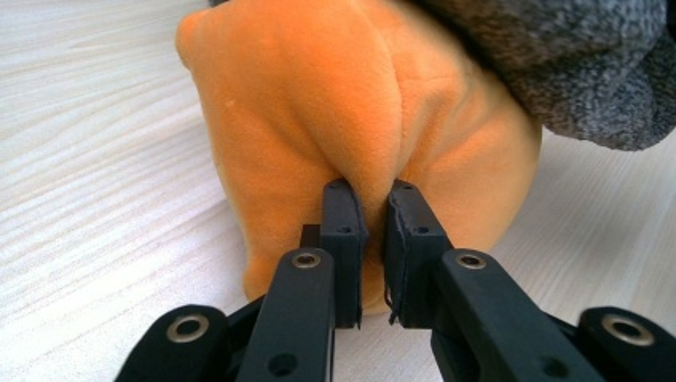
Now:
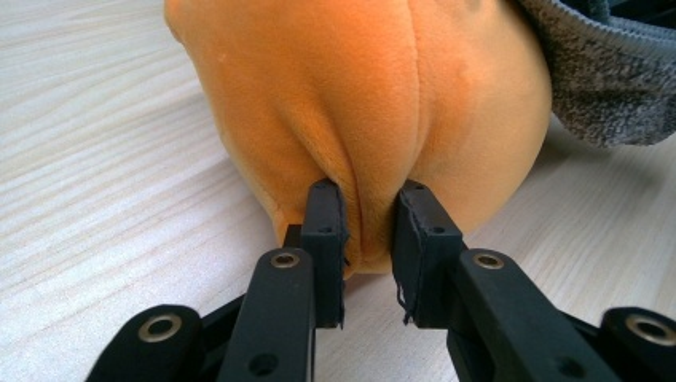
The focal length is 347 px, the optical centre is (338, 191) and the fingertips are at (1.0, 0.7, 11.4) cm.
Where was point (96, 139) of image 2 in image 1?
[96, 166]
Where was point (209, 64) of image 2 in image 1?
[215, 104]
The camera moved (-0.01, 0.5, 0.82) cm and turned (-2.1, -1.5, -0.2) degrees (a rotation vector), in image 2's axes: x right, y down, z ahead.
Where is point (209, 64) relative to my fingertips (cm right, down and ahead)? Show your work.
In image 1: (215, 104)
Lens distortion: small
With the camera's turn undone = (215, 104) rotated by (2.1, 1.5, 0.2) degrees = (224, 91)
Shift in y = 91 - 64 = 27 px
Pixels from centre = 91 - 191 = -100 px
Depth = (focal length × move down - pixels from centre × move ahead) / shift = (347 × 0.5 - (-100) × 0.82) / 27 = (173.5 - (-82)) / 27 = 255.5 / 27 = 9.5 cm
Right of the camera = (x - centre x) × depth / focal length = (209 - 338) × 9.5 / 347 = -3.5 cm
Down from the camera = (y - centre y) × depth / focal length = (64 - 191) × 9.5 / 347 = -3.5 cm
Offset = (right, down, depth) - fingertips = (-3.5, -3.5, 9.5) - (1.0, 0.7, 11.4) = (-4.5, -4.2, -1.9) cm
Between the fingers? no
